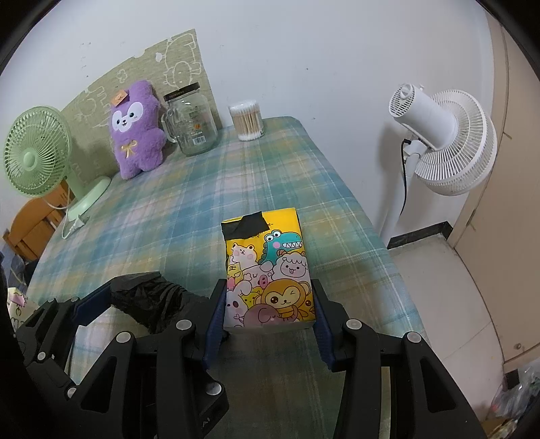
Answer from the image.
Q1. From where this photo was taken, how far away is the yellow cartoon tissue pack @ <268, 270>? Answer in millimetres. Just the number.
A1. 111

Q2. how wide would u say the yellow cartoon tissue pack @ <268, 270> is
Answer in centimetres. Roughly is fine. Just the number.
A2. 5

